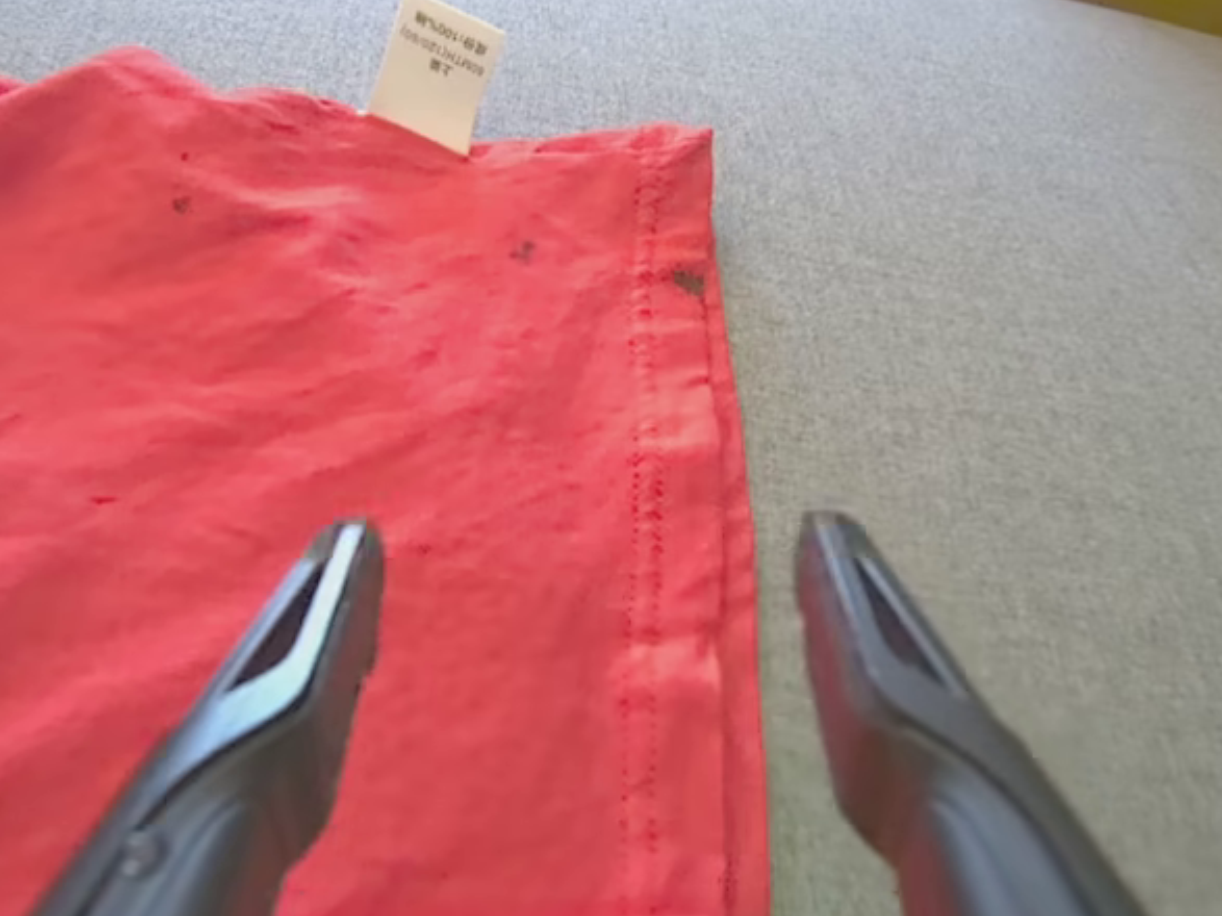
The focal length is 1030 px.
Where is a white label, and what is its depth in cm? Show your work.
Pixel: (442, 55)
Edges: (415, 131), (456, 11)
Apparent span = sqrt((456 - 415)^2 + (131 - 11)^2) = 127 px
True span: about 3.0 cm
Distance = focal length * true span / apparent span = 1030 * 3.0 / 127 = 24.3 cm
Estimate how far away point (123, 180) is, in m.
0.205
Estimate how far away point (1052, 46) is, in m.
0.371
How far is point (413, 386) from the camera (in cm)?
19.5
